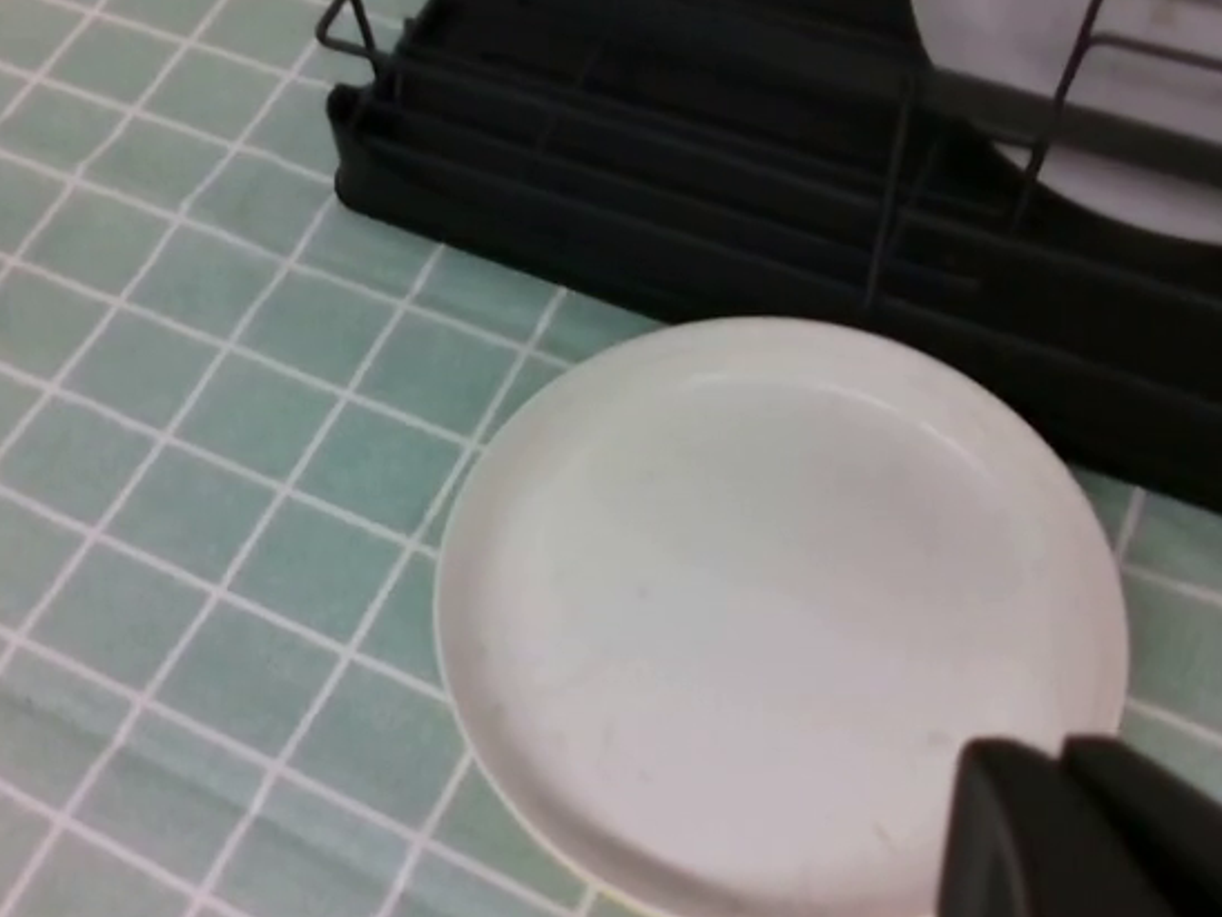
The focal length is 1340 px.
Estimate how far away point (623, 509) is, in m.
0.43
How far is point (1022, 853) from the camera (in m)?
0.09
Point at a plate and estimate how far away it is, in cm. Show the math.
Pixel: (763, 561)
Edges: (546, 844), (989, 395)
Size in the image = √((989 - 546)² + (844 - 395)²) = 631 px
Actual size ≈ 19.6 cm
Distance = focal length × actual size / size in the image = 1340 × 19.6 / 631 = 41.6 cm
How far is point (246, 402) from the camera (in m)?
0.48
